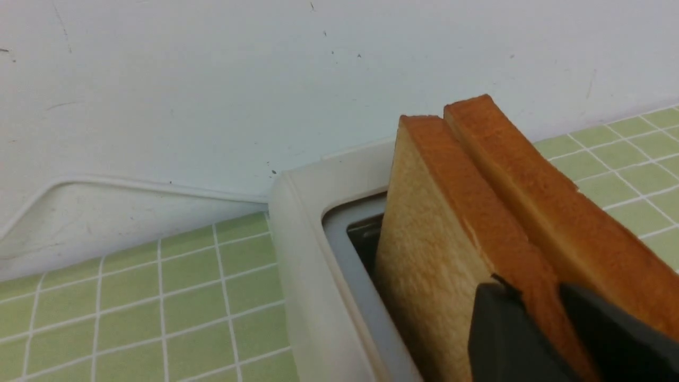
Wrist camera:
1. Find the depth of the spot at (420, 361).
approx. 168 millimeters
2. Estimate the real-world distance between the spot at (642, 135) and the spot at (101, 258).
approx. 587 millimeters
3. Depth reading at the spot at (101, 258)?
approx. 422 millimeters
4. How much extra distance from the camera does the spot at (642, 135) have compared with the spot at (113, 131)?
approx. 200 millimeters
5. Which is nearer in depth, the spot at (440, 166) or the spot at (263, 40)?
the spot at (440, 166)
